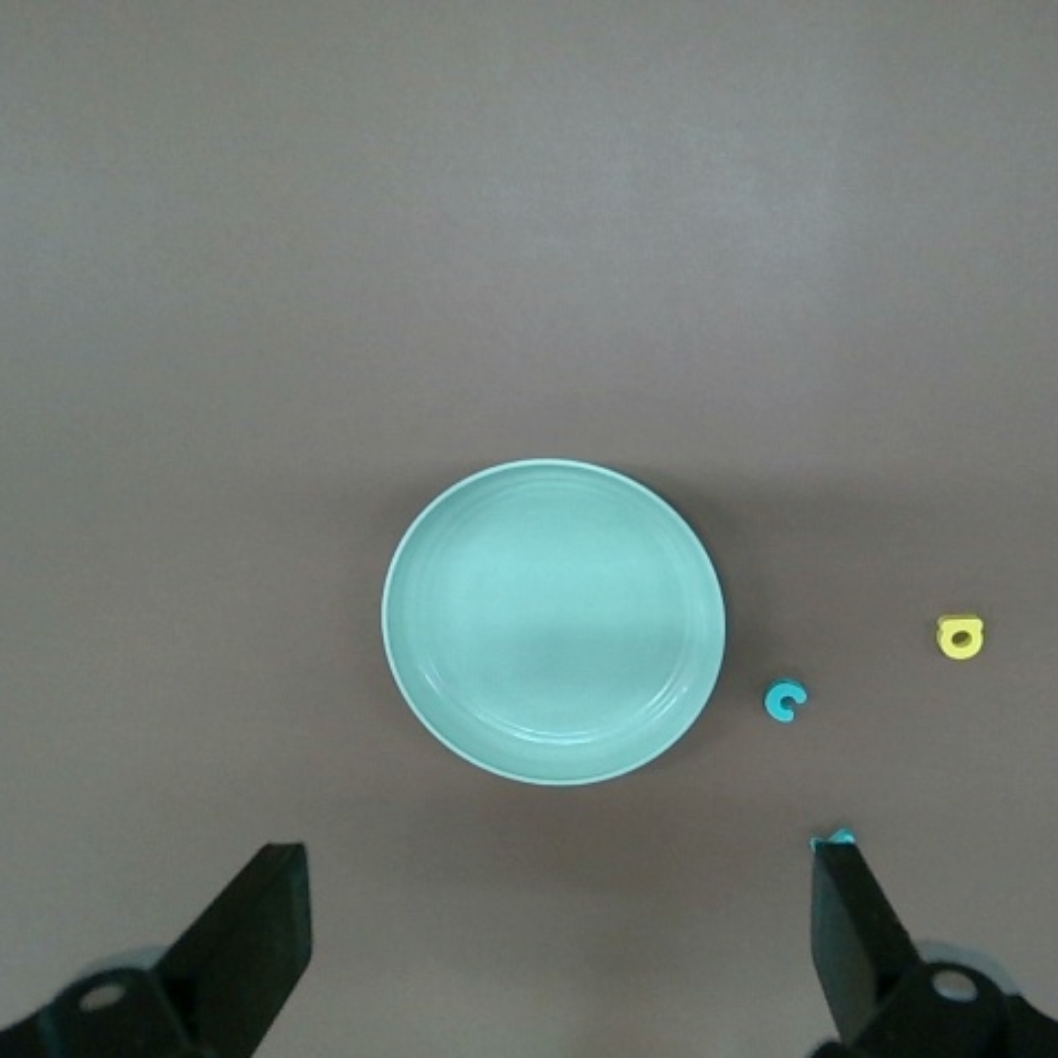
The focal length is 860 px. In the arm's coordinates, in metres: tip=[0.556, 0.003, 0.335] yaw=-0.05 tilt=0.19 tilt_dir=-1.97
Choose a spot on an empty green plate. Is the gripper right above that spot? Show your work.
Empty green plate: at (554, 620)
Where the gripper would land: (635, 497)
Gap right in the picture ≈ -0.050 m
Gap up in the picture ≈ -0.078 m
Picture right, in the arm's axes = (cos(yaw), sin(yaw)) = (cos(-0.05), sin(-0.05)) = (0.999, -0.050)
Picture up, in the arm's axes = (-sin(yaw), cos(yaw)) = (0.050, 0.999)
Move = gap right * picture right + gap up * picture up = -0.050 * (0.999, -0.050) + (-0.078) * (0.050, 0.999) = (-0.054, -0.075) m
Goal = tip + move = (0.556, 0.003) + (-0.054, -0.075) = (0.502, -0.072) m
Length of the move = sqrt((-0.054)^2 + (-0.075)^2) = 0.092 m
Lined up (within 0.02 m)? 0.092 >= 0.02, so no
